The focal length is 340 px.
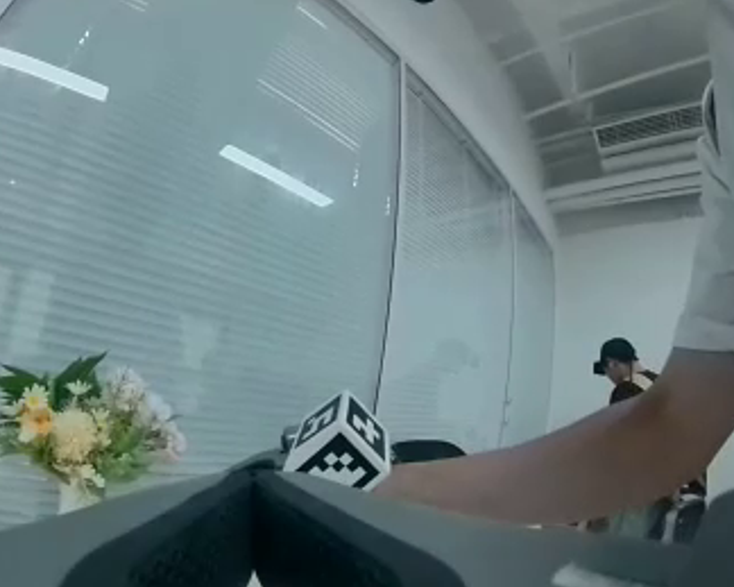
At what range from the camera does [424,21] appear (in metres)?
1.550

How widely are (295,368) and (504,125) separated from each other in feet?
7.326

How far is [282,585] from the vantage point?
0.083 metres

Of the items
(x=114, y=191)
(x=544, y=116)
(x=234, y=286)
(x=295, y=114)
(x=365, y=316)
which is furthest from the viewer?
(x=544, y=116)

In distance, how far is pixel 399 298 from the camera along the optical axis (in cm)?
104.5

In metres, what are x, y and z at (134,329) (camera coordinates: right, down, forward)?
(-0.382, 0.061, 0.479)

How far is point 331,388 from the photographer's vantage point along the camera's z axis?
2.692 feet

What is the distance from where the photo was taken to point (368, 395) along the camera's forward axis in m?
0.922

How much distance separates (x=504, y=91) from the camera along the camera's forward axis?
2.399m

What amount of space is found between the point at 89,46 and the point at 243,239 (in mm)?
498

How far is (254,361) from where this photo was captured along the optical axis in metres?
0.660

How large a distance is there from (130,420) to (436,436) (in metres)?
1.070

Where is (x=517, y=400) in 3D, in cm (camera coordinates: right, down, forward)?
(86.9, 58.3, 193.4)

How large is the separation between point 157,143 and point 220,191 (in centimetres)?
15.6

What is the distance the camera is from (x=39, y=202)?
0.364 meters

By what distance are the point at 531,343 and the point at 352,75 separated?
1.853 m

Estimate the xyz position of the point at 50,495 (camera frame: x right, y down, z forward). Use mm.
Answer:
(-475, 333, 337)

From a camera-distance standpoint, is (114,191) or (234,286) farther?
(234,286)

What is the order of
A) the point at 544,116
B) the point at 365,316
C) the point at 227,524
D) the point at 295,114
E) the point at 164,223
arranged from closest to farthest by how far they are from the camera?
the point at 227,524 < the point at 164,223 < the point at 295,114 < the point at 365,316 < the point at 544,116

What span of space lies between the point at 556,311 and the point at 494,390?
1.529 m

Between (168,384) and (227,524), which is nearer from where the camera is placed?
(227,524)

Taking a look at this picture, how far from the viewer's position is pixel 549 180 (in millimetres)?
3080

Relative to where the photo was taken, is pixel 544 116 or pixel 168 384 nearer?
pixel 168 384
